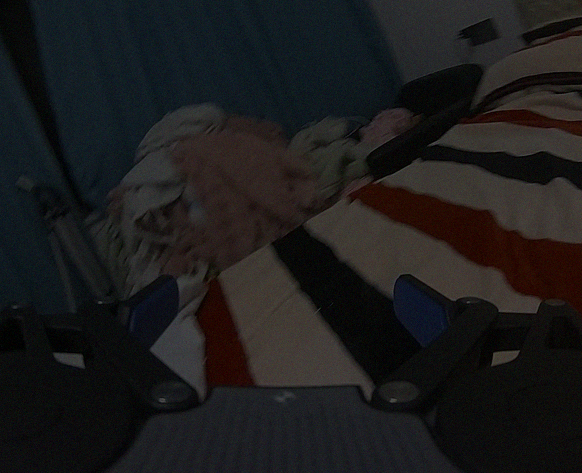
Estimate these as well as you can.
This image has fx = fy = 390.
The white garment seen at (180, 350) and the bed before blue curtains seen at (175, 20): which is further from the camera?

bed before blue curtains

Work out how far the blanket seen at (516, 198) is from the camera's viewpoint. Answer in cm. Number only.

51.3

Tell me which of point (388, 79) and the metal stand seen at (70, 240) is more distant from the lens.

point (388, 79)

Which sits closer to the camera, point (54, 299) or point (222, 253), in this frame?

point (222, 253)

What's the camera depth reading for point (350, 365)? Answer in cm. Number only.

42.3

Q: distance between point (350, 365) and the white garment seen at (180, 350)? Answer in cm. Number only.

25.7

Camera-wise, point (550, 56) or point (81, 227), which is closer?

point (550, 56)

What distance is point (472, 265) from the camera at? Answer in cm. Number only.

45.4

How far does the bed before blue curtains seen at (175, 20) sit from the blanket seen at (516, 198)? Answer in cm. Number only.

165.1

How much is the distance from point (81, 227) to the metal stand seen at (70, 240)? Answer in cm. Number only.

20.9

